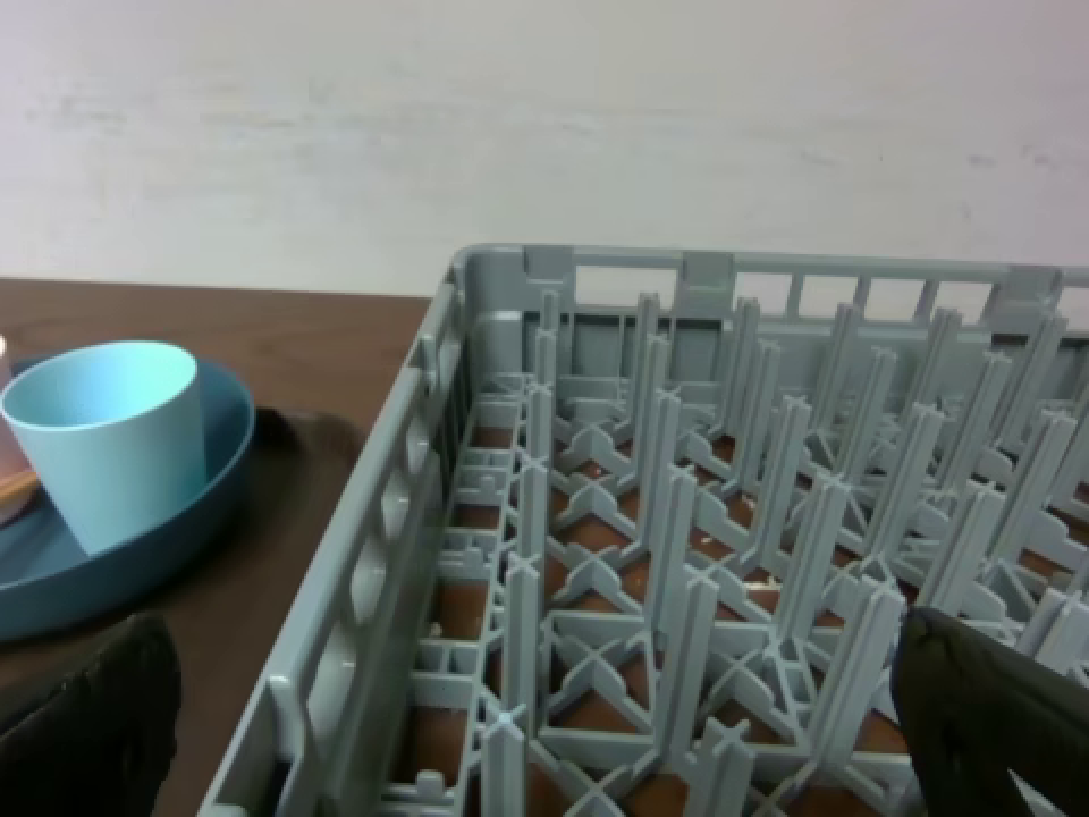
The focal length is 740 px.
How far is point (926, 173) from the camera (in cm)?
52.8
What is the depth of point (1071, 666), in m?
0.272
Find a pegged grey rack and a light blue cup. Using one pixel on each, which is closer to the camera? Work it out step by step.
Pegged grey rack: at (595, 439), depth ≈ 40.6 cm
Light blue cup: at (121, 486), depth ≈ 30.0 cm
Comparison: 30.0 < 40.6
Closer: light blue cup
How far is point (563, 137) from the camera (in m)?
0.544
